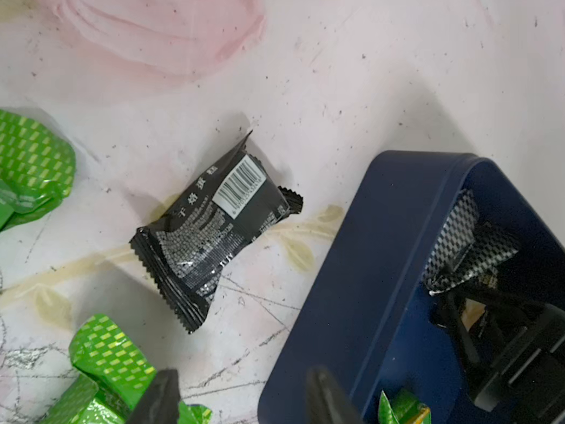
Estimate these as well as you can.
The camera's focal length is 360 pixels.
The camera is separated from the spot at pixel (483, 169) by 21.2 centimetres.
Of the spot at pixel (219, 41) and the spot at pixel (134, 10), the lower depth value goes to the spot at pixel (134, 10).
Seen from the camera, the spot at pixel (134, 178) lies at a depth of 16.0 centimetres.
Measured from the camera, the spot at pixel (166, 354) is 18.2 centimetres away.
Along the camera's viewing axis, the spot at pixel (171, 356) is 18.4 centimetres out.
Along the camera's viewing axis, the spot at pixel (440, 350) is 30.4 centimetres out.
